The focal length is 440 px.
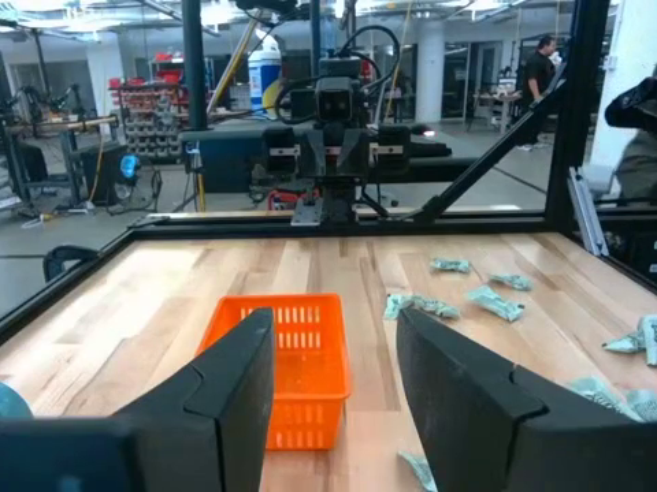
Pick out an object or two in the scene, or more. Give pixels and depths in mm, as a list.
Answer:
- bin (290, 358): 330 mm

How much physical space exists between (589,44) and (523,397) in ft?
2.015

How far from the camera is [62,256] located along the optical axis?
1.645ft

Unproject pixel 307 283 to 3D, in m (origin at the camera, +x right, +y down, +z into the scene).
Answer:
(-0.022, 0.037, 0.433)

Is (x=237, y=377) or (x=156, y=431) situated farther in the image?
(x=237, y=377)

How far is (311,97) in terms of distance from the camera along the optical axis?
1.738 ft

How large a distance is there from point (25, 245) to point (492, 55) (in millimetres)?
3230

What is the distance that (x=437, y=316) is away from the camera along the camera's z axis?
37.8 centimetres

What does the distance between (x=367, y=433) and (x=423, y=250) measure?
10.14 inches

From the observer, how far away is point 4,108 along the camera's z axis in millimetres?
2983

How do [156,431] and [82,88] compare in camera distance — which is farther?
[82,88]

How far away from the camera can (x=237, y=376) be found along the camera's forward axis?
0.069 meters

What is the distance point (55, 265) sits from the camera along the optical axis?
0.498 metres

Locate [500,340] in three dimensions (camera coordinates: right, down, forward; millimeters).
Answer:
(130, 72, 345)

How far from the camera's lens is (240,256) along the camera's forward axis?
49.0 centimetres

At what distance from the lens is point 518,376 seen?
2.87 inches

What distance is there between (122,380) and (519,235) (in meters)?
0.434

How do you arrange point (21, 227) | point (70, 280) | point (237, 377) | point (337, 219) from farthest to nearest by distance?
1. point (21, 227)
2. point (337, 219)
3. point (70, 280)
4. point (237, 377)
